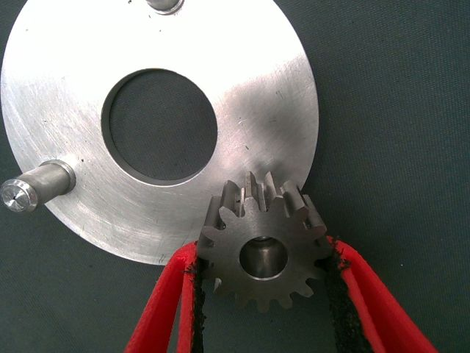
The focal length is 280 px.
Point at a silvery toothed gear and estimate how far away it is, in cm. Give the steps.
Pixel: (261, 243)
Opposite edges: (240, 305), (288, 181)
Size in the image = √((288 - 240)² + (305 - 181)²) = 133 px
True size ≈ 4.4 cm
Depth = focal length · true size / size in the image = 280 · 4.4 / 133 = 9.3 cm
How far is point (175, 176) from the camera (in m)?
0.133
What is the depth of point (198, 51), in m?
0.111
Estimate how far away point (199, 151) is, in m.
0.129
